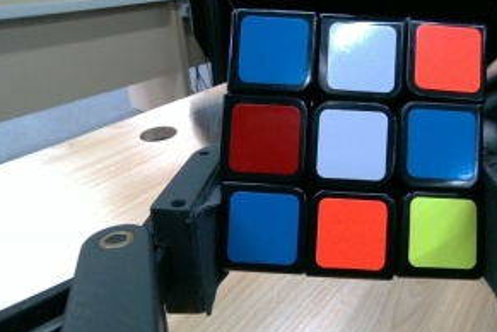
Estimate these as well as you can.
Set the gripper width for the colour-tiled puzzle cube: how wide is it? Report lengths in inches.
Answer: ~2.3 inches
